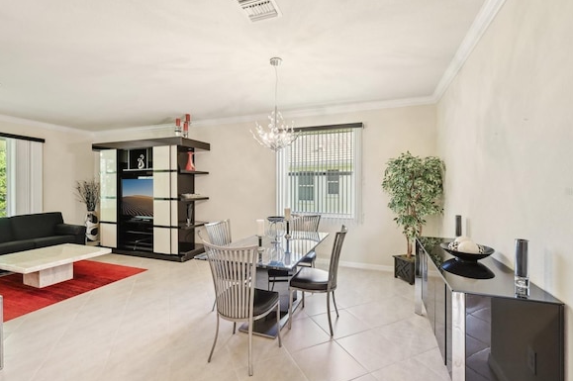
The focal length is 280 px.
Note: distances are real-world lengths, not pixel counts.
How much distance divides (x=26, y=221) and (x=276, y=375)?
5.52 metres

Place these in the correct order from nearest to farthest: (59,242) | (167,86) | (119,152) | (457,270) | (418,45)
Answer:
1. (457,270)
2. (418,45)
3. (167,86)
4. (59,242)
5. (119,152)

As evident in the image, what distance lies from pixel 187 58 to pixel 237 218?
324 centimetres

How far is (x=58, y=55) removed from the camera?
291 centimetres

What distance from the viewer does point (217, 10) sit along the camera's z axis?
217cm

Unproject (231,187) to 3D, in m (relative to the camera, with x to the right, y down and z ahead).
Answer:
(-1.12, -0.06, 5.62)

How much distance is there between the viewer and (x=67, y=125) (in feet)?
20.0

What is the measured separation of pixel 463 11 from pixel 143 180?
5776 millimetres

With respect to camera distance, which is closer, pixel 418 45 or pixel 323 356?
pixel 323 356

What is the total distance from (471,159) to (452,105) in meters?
1.01

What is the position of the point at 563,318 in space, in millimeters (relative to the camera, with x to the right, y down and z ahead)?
(1334, 615, 1356)

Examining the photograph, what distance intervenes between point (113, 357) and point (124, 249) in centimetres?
396

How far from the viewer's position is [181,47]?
108 inches

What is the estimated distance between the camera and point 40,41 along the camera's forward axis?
2.62m

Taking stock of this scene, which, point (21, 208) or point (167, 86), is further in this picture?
point (21, 208)

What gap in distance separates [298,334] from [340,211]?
2531 millimetres

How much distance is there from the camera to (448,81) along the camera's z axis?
348 centimetres

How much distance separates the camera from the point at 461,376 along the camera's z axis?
4.93 feet

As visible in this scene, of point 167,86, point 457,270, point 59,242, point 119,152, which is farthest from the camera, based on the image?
point 119,152

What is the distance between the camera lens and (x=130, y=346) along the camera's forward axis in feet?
7.96

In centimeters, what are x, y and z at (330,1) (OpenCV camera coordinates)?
(32, -140, 208)

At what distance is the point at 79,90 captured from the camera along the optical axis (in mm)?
3986
